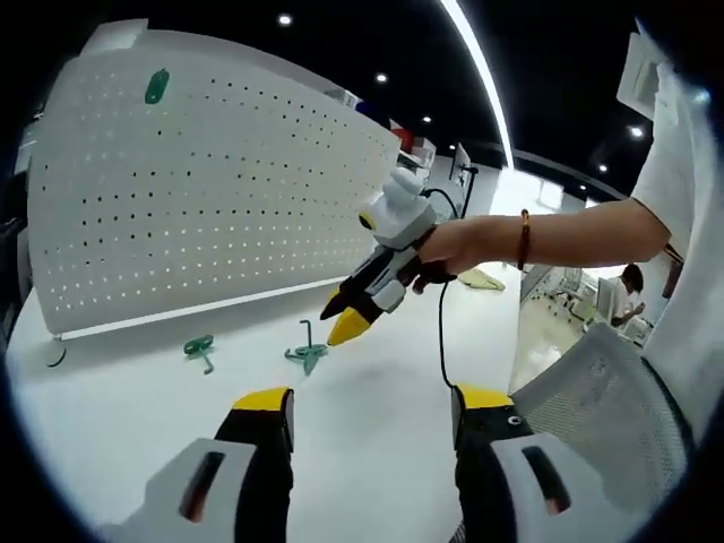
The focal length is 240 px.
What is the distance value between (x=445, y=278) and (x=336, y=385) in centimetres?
18.8

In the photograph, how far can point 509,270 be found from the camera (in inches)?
53.47

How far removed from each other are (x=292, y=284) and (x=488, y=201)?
559.4 centimetres

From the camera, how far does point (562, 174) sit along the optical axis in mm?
3755

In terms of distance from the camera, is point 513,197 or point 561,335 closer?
point 561,335

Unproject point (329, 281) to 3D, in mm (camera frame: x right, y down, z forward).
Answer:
(-88, 9, 538)

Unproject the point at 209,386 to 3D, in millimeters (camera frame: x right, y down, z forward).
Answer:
(-170, 117, 195)

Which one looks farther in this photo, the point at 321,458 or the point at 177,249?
the point at 177,249

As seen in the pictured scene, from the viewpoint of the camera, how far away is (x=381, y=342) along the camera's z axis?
368 mm

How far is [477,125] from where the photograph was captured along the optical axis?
3.455m

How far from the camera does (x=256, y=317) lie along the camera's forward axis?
0.340m

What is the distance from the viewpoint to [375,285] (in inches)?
9.74

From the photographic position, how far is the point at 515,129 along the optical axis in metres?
3.047

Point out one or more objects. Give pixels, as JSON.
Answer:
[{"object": "white tabletop", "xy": [136, 419]}]

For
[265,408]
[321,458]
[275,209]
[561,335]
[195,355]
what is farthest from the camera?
[561,335]

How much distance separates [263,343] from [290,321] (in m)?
0.070

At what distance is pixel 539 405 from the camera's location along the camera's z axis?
0.230m

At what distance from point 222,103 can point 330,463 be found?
0.422 metres
